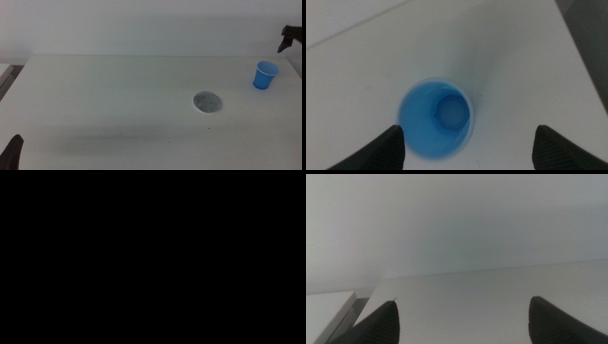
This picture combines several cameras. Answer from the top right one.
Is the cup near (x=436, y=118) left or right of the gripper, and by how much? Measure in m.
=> 0.031 meters to the left
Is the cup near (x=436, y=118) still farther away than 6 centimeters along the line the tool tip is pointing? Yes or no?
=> Yes
